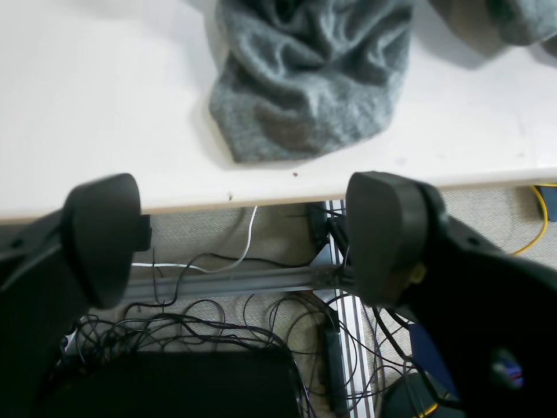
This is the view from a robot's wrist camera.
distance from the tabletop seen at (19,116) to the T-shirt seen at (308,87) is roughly 15.8 cm
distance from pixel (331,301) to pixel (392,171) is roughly 74.2 cm
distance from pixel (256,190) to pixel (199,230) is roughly 77.6 cm
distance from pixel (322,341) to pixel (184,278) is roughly 41.3 cm
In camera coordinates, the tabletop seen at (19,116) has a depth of 16.2 cm.
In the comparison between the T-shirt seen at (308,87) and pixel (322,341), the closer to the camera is the T-shirt seen at (308,87).
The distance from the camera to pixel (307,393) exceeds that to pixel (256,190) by 69.0 cm.
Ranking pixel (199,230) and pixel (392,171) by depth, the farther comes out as pixel (199,230).
